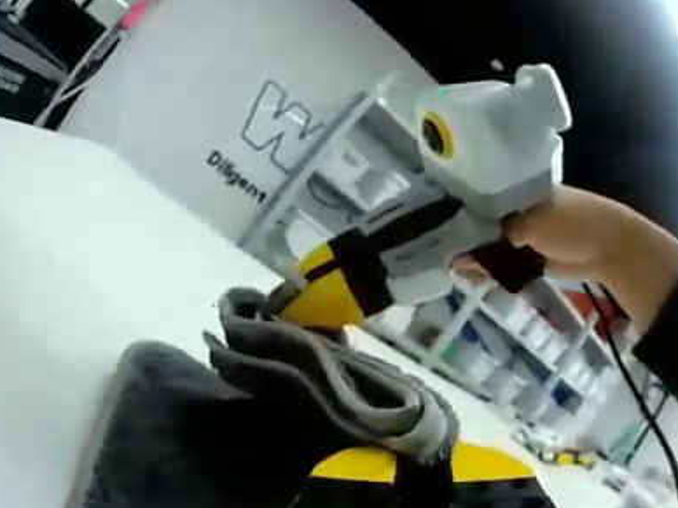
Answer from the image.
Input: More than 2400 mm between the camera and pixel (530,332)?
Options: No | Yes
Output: Yes
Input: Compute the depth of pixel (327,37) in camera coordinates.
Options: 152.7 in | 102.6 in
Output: 102.6 in
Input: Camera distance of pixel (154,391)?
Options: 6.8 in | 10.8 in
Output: 6.8 in
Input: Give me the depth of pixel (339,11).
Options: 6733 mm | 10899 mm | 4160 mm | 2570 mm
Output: 2570 mm
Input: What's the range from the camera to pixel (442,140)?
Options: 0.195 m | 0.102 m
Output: 0.195 m
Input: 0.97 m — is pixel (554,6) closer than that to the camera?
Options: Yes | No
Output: No
